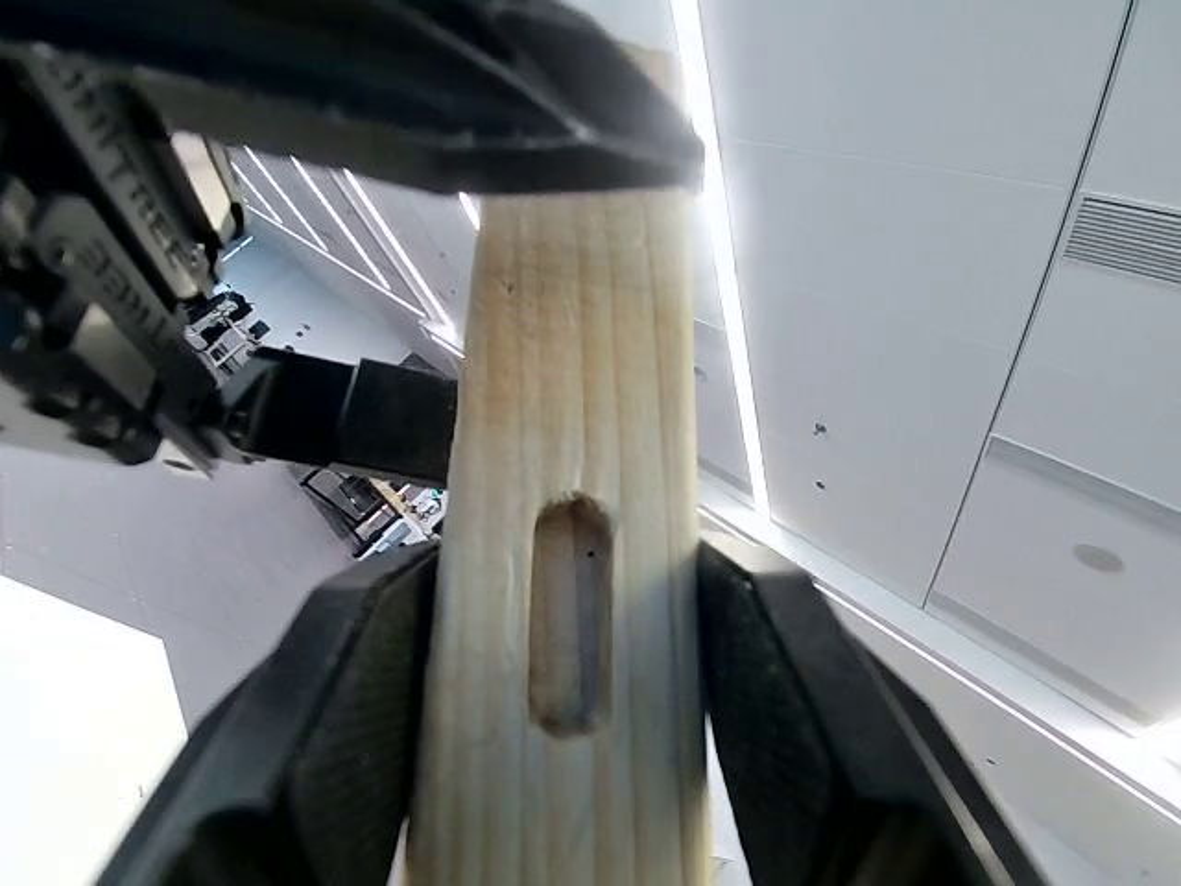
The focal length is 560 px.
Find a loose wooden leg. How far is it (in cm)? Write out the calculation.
Position in the image: (580, 556)
Edges: (445, 538), (692, 538)
Span in pixels = 692 - 445 = 247 px
Actual span ~ 3.7 cm
Distance = focal length * actual span / span in pixels = 560 * 3.7 / 247 = 8.4 cm
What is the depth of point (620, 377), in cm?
9.4
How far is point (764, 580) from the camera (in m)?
0.072
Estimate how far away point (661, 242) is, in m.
0.100
